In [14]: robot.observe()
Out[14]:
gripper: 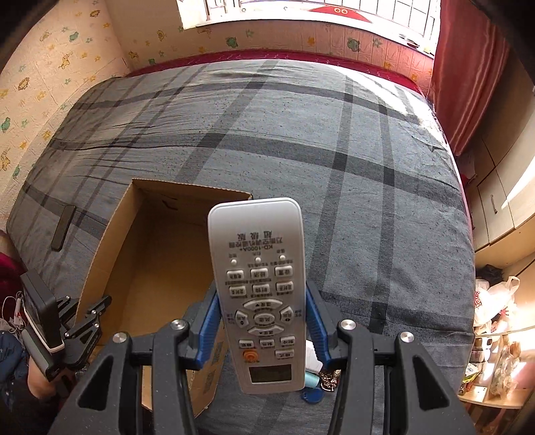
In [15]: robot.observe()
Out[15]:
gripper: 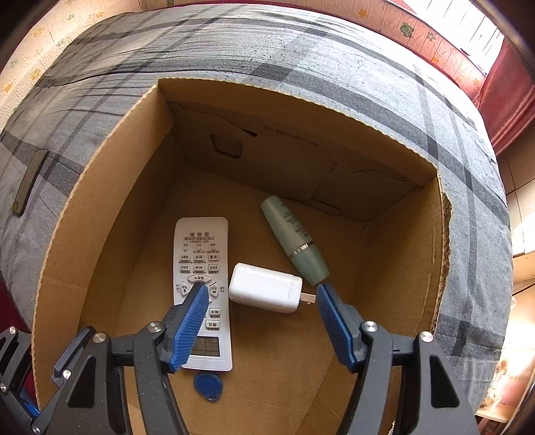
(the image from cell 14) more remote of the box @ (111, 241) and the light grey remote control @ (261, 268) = the box
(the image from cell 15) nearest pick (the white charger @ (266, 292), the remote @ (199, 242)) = the white charger
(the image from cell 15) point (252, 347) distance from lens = 16.2 cm
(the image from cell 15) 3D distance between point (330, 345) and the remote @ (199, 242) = 15.1 cm
